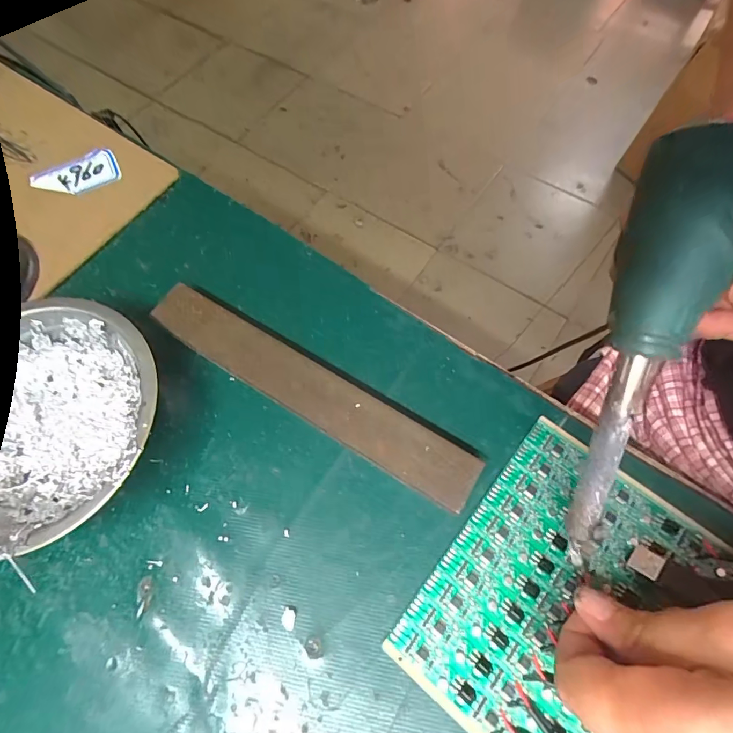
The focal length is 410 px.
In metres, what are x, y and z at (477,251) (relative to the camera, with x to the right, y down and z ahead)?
(0.290, -0.299, 1.077)

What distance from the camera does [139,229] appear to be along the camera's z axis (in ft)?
0.935

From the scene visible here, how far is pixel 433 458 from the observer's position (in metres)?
0.212

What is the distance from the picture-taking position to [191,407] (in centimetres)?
24.1

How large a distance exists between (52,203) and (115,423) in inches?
6.94

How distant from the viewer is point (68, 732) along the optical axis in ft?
0.606

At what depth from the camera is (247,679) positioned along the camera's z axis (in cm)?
19.1

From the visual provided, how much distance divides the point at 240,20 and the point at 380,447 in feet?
3.525

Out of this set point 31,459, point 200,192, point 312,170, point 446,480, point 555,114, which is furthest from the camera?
point 555,114

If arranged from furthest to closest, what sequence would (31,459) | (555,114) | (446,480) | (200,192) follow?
(555,114) > (200,192) > (31,459) > (446,480)

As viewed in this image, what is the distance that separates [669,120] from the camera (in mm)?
1086

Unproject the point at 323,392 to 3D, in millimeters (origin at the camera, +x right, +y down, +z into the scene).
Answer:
(-23, 14, 226)

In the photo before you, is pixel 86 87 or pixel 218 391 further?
pixel 86 87

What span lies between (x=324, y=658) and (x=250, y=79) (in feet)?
4.090

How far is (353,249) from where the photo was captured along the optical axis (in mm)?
1031

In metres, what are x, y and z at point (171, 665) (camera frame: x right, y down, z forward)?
(-0.091, 0.141, 0.194)

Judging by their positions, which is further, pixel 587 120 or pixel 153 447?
pixel 587 120

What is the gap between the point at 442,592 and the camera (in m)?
0.201

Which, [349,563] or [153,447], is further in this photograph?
[153,447]

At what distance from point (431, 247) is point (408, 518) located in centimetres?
92.7

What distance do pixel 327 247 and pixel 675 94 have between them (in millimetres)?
971

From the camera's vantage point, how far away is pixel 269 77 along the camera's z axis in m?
1.030

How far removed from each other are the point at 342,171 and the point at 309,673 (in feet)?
3.651
